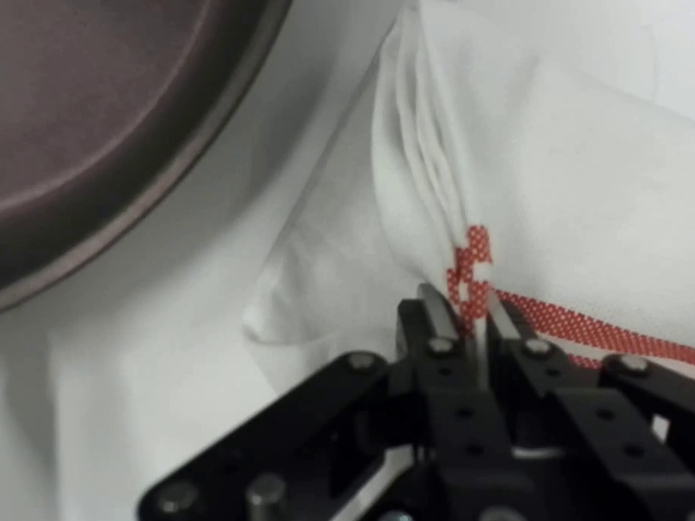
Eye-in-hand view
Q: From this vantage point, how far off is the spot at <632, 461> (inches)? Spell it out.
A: Three inches
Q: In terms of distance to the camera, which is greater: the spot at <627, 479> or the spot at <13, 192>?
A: The spot at <13, 192>
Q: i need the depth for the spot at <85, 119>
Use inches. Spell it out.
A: Eight inches
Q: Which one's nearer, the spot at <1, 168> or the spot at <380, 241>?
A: The spot at <380, 241>
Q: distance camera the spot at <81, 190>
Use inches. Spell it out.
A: Eight inches
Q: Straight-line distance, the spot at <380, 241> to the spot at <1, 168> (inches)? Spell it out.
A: Six inches
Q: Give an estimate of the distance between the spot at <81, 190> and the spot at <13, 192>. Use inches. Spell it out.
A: One inch
